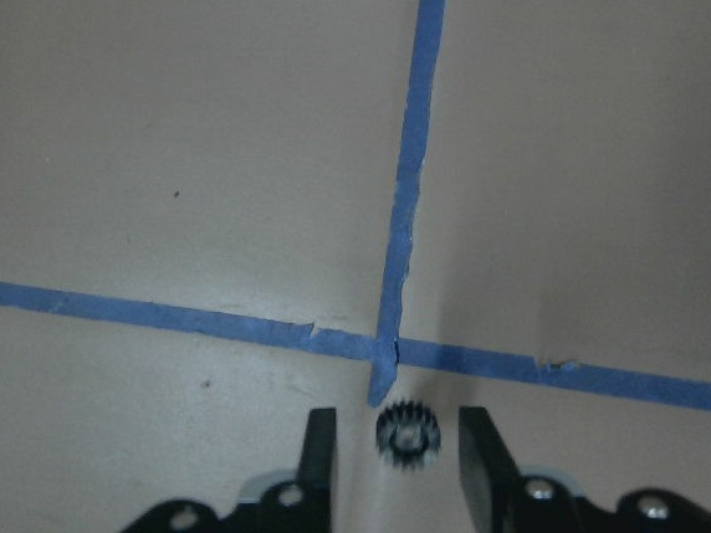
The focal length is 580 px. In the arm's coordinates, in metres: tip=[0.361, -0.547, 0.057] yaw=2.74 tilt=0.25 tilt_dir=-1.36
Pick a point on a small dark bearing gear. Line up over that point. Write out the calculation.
Small dark bearing gear: pixel (408, 432)
Spot straight below the gripper: (409, 403)
Error right in the picture ≈ 0.000 m
Error up in the picture ≈ -0.010 m
Picture right, in the arm's axes = (cos(yaw), sin(yaw)) = (cos(2.74), sin(2.74)) = (-0.920, 0.391)
Picture up, in the arm's axes = (-sin(yaw), cos(yaw)) = (-0.391, -0.920)
Move = error right * picture right + error up * picture up = 0.000 * (-0.920, 0.391) + (-0.010) * (-0.391, -0.920) = (0.004, 0.009) m
Target = tip + move = (0.361, -0.547) + (0.004, 0.009) = (0.365, -0.538) m
Length of the move = sqrt(0.004^2 + 0.009^2) = 0.010 m
Already lined up (within 0.02 m)? 0.010 < 0.02, so yes
